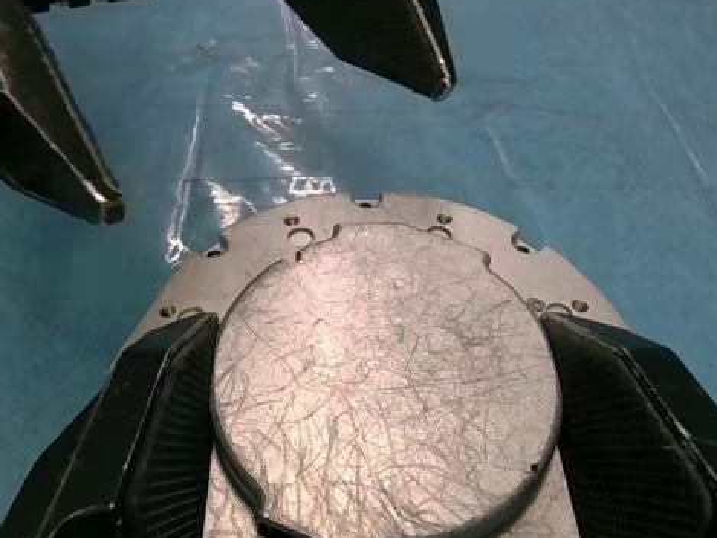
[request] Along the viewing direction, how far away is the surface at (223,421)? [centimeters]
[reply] 8.1 cm
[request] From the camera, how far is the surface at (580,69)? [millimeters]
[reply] 245 mm
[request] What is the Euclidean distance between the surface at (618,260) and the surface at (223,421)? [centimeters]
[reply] 13.8 cm
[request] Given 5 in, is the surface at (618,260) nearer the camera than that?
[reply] No
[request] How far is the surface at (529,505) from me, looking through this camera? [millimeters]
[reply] 80 mm
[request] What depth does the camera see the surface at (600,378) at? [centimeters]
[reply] 8.3 cm
